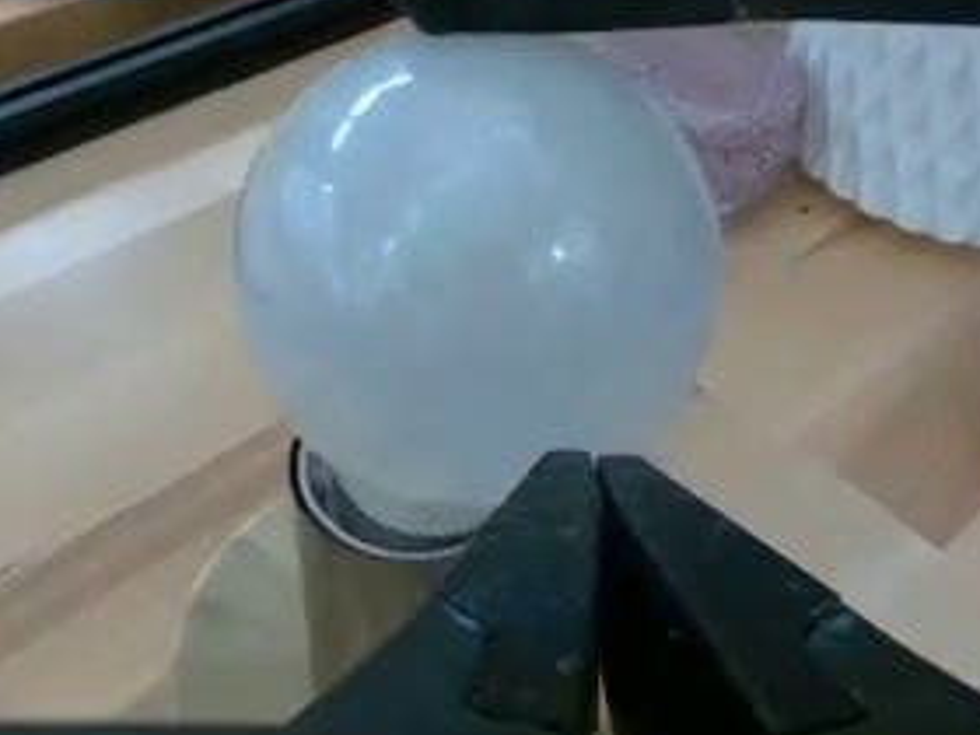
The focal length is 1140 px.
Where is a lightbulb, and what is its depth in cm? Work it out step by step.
Pixel: (481, 250)
Opposite edges: (259, 369), (687, 154)
Size in pixels = √((687 − 259)² + (369 − 154)²) = 479 px
Actual size ≈ 5.5 cm
Distance = focal length × actual size / size in pixels = 1140 × 5.5 / 479 = 13.1 cm
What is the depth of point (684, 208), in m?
0.13
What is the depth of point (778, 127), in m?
0.33
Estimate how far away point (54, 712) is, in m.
0.23
